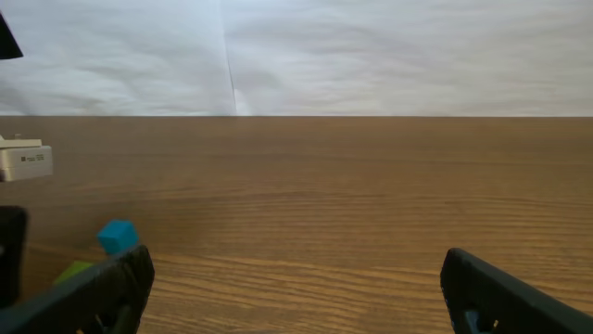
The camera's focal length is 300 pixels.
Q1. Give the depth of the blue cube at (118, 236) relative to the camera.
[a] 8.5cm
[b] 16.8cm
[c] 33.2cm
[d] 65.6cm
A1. [c] 33.2cm

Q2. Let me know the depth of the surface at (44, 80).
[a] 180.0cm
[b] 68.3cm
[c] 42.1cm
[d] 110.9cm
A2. [b] 68.3cm

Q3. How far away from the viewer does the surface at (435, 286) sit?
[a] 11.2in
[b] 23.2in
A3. [a] 11.2in

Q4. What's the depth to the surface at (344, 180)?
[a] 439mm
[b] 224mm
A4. [a] 439mm

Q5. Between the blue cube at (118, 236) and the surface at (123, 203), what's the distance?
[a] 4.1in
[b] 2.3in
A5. [a] 4.1in

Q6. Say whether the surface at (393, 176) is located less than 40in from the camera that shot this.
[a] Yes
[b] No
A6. [a] Yes

